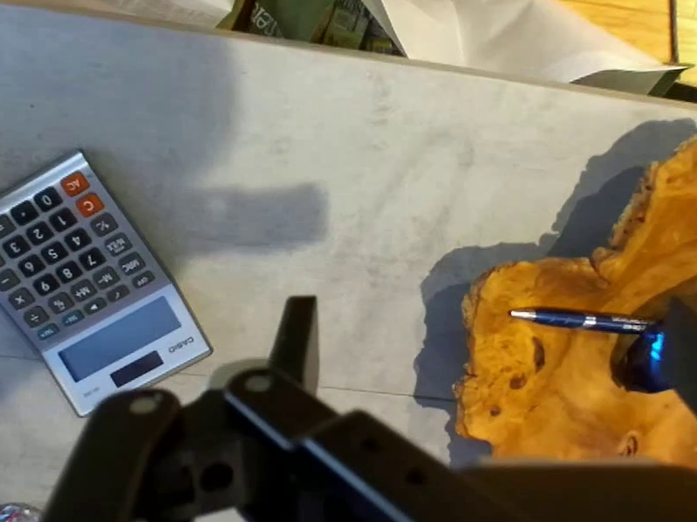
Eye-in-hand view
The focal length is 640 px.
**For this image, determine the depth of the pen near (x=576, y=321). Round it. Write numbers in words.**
Fifteen inches.

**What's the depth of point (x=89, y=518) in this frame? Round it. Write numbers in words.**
Three inches.

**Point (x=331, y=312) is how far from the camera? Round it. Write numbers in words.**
Seventeen inches.

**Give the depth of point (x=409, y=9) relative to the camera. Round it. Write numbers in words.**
Thirty inches.

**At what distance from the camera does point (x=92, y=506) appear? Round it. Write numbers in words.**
Three inches.

